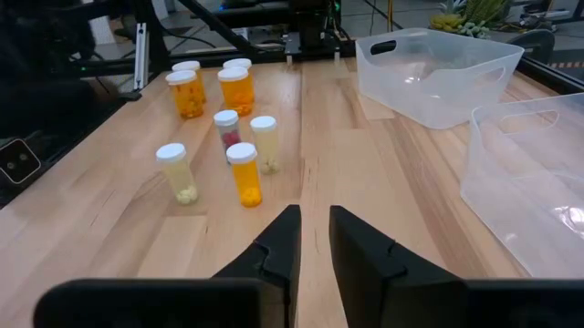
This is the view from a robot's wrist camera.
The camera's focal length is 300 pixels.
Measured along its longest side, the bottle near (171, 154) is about six centimetres.
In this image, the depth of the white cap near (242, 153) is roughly twenty-six centimetres.
